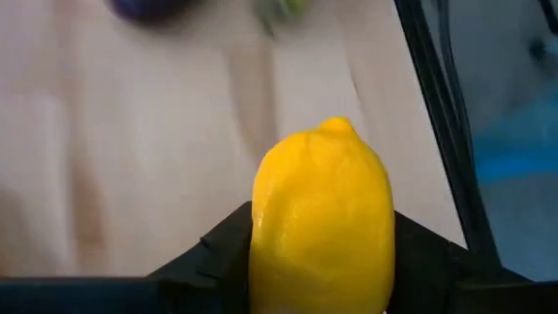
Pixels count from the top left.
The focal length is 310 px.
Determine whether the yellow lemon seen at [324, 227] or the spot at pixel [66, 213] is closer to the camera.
The yellow lemon seen at [324, 227] sits closer.
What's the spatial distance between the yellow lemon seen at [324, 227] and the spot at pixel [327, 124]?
Around 3.2 centimeters, point to point.
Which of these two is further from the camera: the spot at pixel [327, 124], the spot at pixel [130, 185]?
Farther: the spot at pixel [130, 185]
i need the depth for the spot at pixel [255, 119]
It's about 19.7 centimeters away.
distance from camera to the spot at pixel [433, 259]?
The spot at pixel [433, 259] sits about 6.5 centimeters away.
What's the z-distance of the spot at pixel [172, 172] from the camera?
Its depth is about 18.1 centimeters.
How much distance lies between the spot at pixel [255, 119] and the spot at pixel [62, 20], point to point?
Somewhere around 12.5 centimeters.
